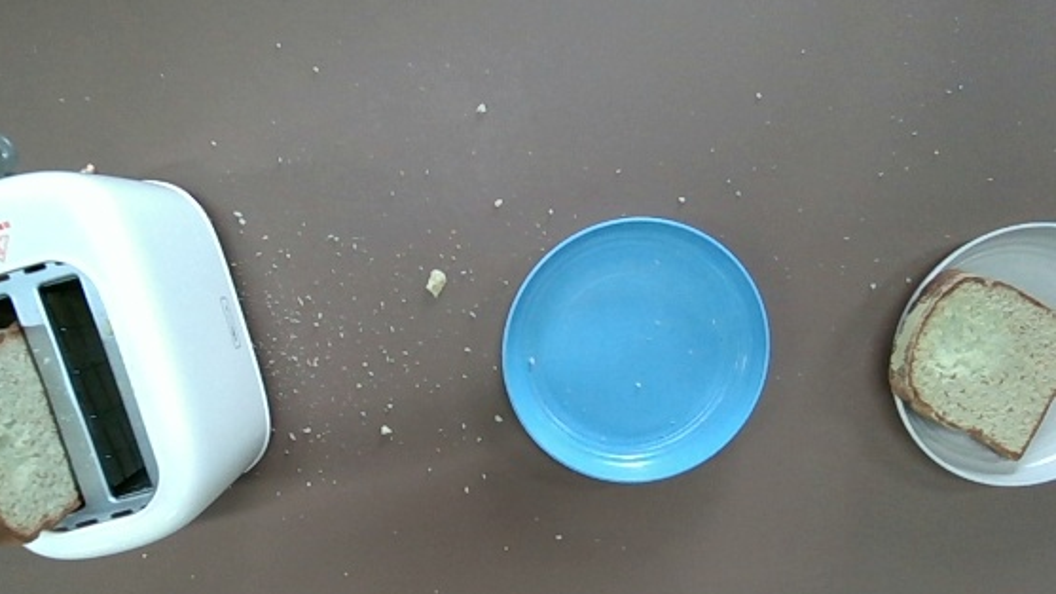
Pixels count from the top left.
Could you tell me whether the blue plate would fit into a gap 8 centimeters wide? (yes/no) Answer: no
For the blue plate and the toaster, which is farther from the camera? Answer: the blue plate
